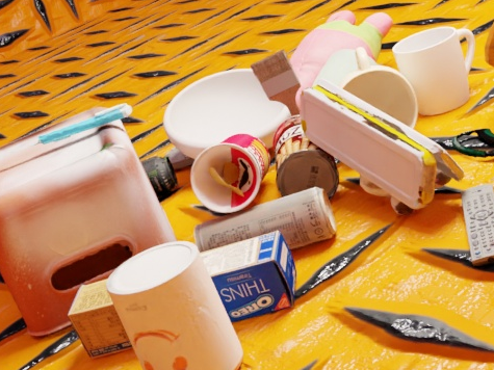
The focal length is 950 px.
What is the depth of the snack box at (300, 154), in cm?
108.1
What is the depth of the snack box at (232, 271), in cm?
88.3
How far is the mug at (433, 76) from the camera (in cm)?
119.3
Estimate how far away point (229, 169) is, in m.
1.020
